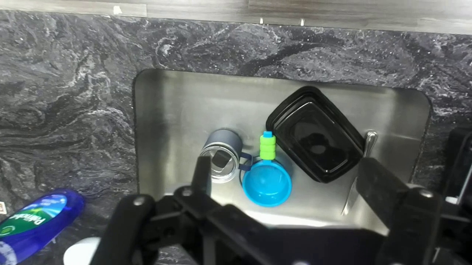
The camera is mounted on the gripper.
From the image, the width of the black container at pixel (x=320, y=140) is estimated at 0.15 metres.
The estimate for the length of the black container at pixel (x=320, y=140) is 0.21 metres.
The blue bowl and the black container at pixel (x=320, y=140) differ in depth, and the closer of them is the black container.
